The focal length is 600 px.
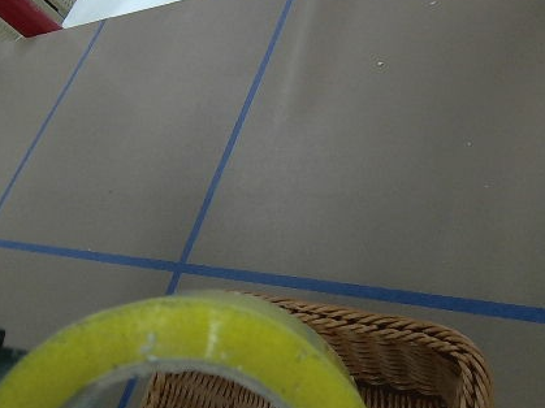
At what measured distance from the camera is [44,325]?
2.237 ft

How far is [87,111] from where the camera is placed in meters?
0.874

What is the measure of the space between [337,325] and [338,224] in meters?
0.141

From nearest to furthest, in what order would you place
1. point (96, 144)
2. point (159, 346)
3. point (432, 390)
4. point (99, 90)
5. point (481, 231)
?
point (159, 346) → point (432, 390) → point (481, 231) → point (96, 144) → point (99, 90)

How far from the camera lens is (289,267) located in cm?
52.2

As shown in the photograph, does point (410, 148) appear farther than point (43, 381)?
Yes

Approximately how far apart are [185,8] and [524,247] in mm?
626

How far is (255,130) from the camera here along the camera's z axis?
0.639m

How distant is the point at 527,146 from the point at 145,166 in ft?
1.447

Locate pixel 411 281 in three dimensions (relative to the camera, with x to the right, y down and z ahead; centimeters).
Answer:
(10.5, 5.8, 44.8)

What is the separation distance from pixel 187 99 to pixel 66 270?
0.810 feet

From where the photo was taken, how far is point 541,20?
49.4 cm

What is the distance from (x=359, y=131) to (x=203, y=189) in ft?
0.606

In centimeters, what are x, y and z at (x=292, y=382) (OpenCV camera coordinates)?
(0.5, 4.7, 15.8)

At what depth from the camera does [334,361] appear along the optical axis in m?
0.170

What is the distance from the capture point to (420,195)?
0.480 meters

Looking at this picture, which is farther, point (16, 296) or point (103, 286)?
point (16, 296)

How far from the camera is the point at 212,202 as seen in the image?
0.622 metres

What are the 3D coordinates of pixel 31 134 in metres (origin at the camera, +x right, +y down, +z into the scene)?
(-0.367, -0.107, 0.936)

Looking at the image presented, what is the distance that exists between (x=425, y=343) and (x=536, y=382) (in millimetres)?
82

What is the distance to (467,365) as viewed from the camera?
1.067ft

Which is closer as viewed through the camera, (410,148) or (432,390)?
(432,390)

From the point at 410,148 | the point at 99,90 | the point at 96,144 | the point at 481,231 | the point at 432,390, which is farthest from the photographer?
the point at 99,90
